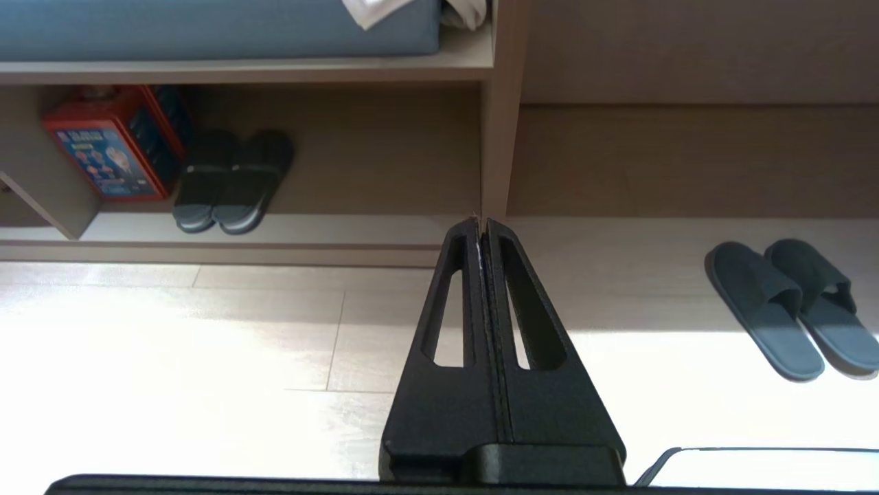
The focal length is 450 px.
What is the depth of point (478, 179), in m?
0.92
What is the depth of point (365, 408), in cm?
72.8
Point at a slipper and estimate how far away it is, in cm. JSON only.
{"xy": [761, 294], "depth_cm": 77.4}
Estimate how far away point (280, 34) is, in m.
0.55
